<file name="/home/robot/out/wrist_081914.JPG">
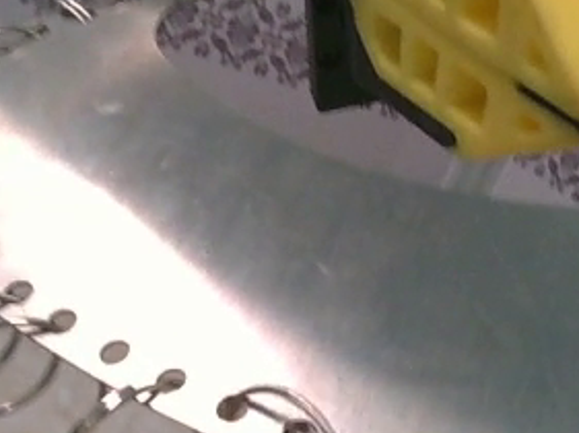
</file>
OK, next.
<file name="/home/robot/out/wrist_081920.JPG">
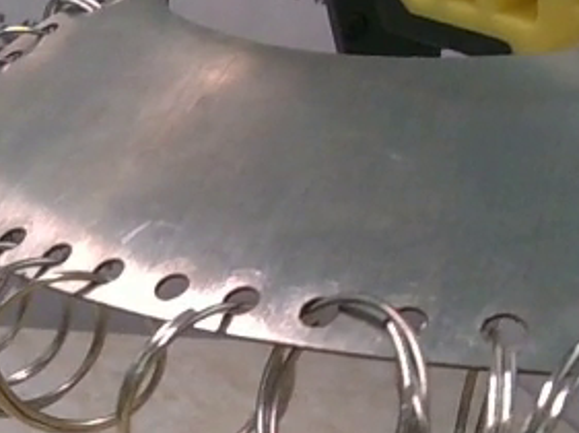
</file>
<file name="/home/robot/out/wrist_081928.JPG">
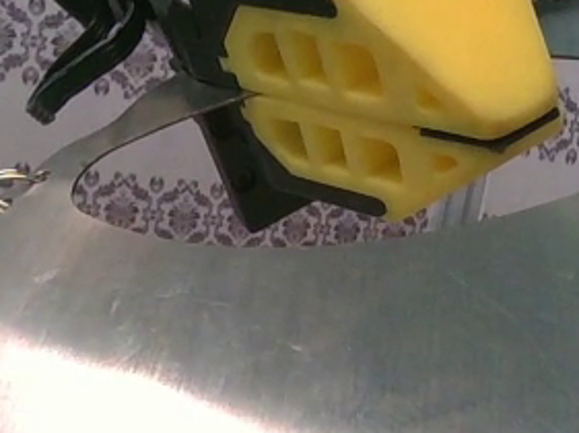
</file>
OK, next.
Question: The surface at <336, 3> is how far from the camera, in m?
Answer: about 0.138 meters

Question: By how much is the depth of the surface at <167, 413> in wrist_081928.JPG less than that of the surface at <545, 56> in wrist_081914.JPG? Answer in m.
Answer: 0.027 meters

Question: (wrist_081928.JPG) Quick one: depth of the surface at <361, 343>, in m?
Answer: about 0.104 meters

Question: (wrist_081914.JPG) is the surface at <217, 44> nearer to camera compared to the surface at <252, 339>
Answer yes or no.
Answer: no

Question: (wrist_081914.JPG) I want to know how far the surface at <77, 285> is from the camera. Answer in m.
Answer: about 0.112 meters

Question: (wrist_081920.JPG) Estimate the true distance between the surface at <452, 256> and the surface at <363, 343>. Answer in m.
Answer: about 0.013 meters

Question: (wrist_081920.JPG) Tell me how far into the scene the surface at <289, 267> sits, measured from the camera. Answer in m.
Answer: about 0.086 meters

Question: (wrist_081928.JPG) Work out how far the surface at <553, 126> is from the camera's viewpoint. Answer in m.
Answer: about 0.137 meters

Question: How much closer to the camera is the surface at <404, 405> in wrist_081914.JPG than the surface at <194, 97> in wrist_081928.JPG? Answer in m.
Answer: 0.083 meters

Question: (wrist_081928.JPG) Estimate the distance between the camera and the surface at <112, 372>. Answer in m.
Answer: about 0.112 meters

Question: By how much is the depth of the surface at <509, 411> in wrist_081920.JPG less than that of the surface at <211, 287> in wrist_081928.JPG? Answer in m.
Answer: 0.048 meters

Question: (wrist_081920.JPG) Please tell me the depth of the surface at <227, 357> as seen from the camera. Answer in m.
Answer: about 0.698 meters

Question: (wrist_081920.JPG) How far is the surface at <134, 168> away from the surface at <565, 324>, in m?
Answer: about 0.058 meters

